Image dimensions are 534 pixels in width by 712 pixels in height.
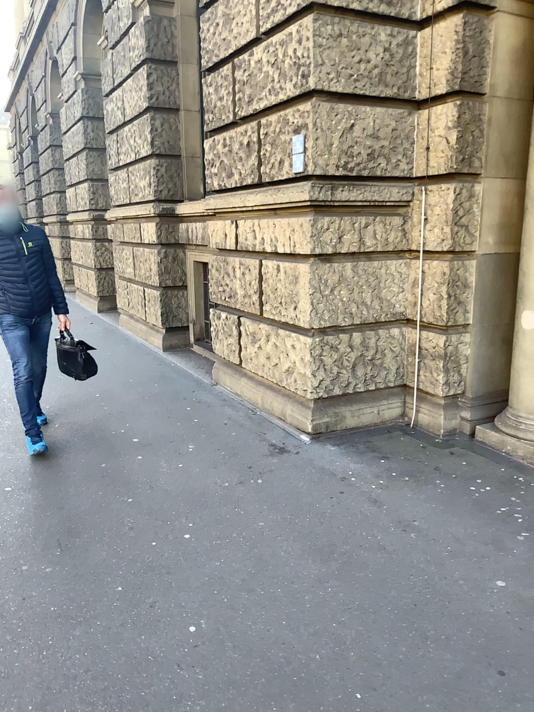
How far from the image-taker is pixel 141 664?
2.07 meters

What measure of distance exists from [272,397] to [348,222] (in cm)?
154

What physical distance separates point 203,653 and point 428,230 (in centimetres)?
309

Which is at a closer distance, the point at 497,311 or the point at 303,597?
the point at 303,597

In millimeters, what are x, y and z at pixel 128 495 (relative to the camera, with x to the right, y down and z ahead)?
(-786, 837, 3359)

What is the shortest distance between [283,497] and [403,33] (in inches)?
123

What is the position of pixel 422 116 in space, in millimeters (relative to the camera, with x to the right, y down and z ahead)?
(1077, -1588, 4047)

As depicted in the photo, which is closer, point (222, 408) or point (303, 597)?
point (303, 597)

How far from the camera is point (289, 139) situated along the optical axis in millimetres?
4086

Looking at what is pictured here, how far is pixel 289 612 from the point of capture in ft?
7.68

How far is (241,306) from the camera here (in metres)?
4.97

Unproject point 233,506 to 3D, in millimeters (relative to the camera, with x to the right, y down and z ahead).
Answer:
(-176, 865, 3227)

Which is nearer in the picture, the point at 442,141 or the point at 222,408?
the point at 442,141

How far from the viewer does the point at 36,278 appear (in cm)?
418

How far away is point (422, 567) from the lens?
2.63 metres

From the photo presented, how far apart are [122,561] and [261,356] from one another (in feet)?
7.60

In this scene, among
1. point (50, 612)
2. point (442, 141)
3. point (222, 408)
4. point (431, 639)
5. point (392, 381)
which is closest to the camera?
point (431, 639)

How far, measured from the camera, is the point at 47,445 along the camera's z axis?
162 inches

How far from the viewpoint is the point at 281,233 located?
4.30 metres

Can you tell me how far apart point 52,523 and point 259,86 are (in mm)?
3283

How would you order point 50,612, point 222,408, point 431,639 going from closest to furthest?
1. point 431,639
2. point 50,612
3. point 222,408

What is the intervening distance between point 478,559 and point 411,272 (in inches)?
86.3

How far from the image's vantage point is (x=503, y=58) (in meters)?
3.92
